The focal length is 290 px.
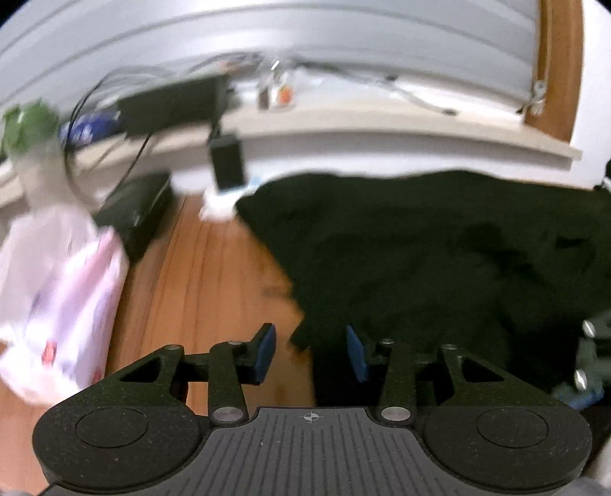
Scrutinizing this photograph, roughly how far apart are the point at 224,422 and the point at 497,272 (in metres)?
0.270

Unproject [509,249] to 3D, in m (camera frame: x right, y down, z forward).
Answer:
(0.203, -0.013, 0.249)

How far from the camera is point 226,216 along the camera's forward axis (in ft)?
1.097

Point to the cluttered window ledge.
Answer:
(381,126)

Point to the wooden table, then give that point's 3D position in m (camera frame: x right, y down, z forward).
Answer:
[210,286], at (-0.093, 0.023, 0.249)

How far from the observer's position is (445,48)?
0.377m

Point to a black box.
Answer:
(137, 214)

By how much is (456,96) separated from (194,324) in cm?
59.6

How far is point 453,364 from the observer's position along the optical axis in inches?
2.99

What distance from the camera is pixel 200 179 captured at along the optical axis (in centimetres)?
39.0

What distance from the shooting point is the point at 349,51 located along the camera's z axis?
373mm

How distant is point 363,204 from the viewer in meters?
0.310

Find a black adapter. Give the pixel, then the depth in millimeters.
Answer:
[227, 160], 308 millimeters

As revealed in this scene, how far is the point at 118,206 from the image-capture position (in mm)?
258

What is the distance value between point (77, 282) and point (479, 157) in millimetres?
612

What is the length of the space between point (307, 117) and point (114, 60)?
34.7 cm

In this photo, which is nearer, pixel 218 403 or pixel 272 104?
pixel 218 403

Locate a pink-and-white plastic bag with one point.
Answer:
[57,286]

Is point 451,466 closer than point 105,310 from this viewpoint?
Yes

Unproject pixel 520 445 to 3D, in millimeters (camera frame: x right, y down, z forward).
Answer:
(42, 37, 37)

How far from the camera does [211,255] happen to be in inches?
11.20

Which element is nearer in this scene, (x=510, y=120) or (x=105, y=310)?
(x=105, y=310)
